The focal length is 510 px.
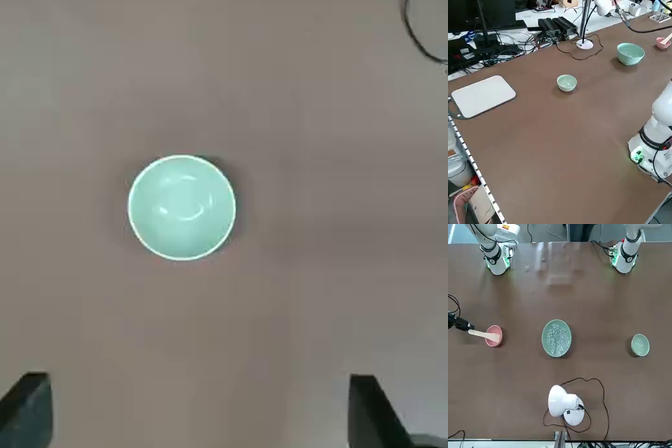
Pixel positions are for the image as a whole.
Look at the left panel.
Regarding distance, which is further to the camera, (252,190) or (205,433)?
(205,433)

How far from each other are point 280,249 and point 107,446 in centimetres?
35.7

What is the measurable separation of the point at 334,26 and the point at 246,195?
0.223 metres

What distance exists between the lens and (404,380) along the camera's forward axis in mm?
678

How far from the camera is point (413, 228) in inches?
24.99

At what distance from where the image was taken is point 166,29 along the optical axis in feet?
1.895

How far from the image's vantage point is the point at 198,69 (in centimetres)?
58.8

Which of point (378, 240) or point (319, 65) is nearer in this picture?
point (319, 65)

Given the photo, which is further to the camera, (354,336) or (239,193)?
(354,336)

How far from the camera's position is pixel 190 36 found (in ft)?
1.901

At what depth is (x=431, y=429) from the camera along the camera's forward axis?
0.694 metres

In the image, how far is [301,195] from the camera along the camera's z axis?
0.622 metres

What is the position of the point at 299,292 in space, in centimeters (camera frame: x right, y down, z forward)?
(9.6, 8.7, 64.8)

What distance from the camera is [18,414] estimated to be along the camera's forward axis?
119mm

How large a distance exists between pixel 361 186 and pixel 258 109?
158 mm

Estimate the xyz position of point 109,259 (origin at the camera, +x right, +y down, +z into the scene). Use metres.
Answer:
(-0.143, 0.045, 0.633)

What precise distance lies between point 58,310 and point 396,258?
43.6cm
